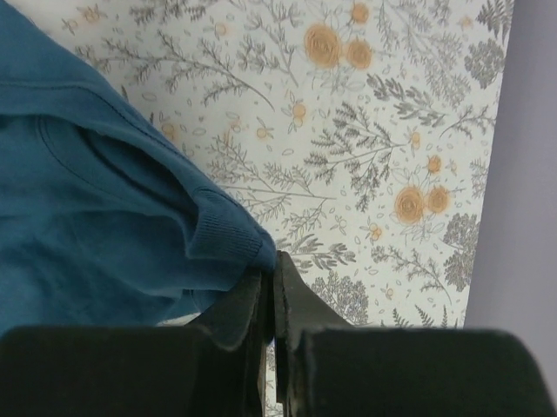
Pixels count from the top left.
Is the point at column 537, row 168 set back farther from the camera than the point at column 221, row 374? (Y/N)
Y

What's the distance between the point at column 490, row 118 and the point at column 537, row 168 in centimetres? A rough figure will do. Leave out the unit.
8

How far is the point at column 412, row 117 from the point at column 238, row 168 in centimetres? A rough figure will do. Leave out the unit.
20

distance from camera to the point at column 149, row 312 in centimetres? A rough figure will do. Leave out the unit.
26

Estimate the distance between the camera and the point at column 51, row 223. In centimetres, please. A rough figure will do. Leave out the unit.
24

What's the z-distance of the point at column 238, row 168 from the camera in centimetres? A rough figure will do. Leave out the unit.
32

Work out how far the point at column 490, row 118 is from the camera's viewpoint. In centimetres, please. A rough figure will do. Leave out the unit.
44

What's the camera depth reading for the point at column 412, row 117 in centimetres? A rough figure will do. Leave out the unit.
39

